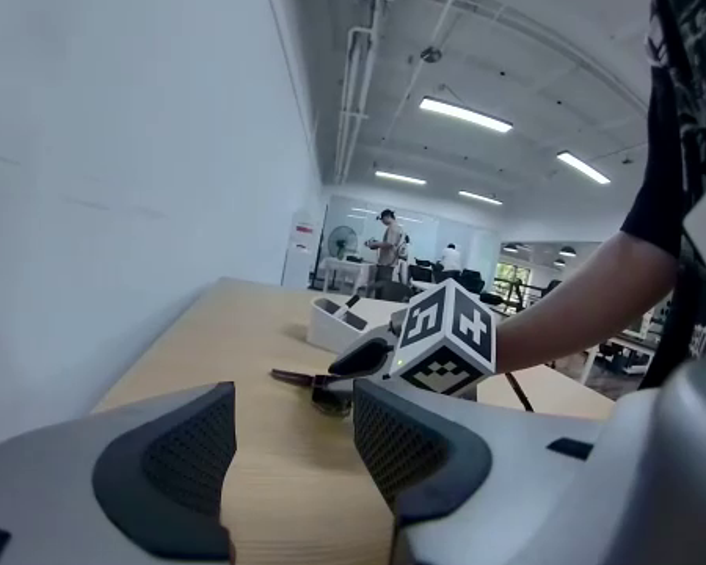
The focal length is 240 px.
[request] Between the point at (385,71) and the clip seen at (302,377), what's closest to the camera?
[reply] clip seen at (302,377)
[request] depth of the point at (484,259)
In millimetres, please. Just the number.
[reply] 5194
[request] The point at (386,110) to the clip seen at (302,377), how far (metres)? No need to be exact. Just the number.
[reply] 4.85
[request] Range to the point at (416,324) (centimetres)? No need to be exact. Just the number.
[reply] 23
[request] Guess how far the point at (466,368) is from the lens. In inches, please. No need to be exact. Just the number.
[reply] 8
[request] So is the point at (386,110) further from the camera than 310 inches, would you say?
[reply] no
